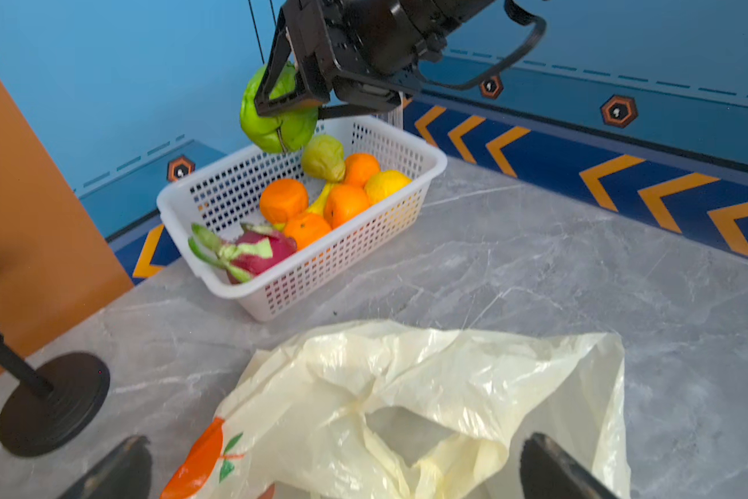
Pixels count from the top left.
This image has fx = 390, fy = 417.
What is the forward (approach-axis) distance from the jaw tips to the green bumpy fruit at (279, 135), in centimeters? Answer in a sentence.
The green bumpy fruit at (279, 135) is 27 cm ahead.

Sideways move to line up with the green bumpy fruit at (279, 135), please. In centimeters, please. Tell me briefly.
Something like 5 cm to the left.

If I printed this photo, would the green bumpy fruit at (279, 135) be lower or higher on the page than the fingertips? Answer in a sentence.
In the photo, the green bumpy fruit at (279, 135) appears higher than the fingertips.

